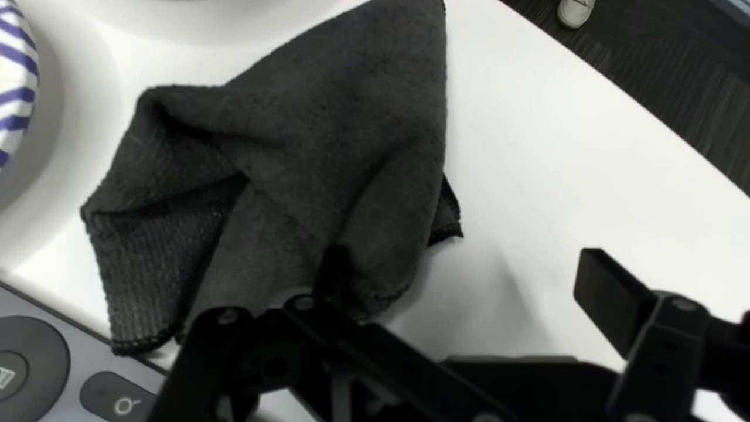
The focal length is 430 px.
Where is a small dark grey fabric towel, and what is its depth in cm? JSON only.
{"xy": [293, 146], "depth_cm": 16.3}
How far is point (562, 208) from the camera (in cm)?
22.6
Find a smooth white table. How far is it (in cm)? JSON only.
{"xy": [527, 105], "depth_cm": 24.5}
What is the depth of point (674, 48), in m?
1.54
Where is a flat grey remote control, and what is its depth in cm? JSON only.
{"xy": [64, 368], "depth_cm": 14.3}
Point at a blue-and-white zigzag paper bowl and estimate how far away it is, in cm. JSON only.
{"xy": [17, 88], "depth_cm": 14.5}
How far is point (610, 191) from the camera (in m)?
0.24
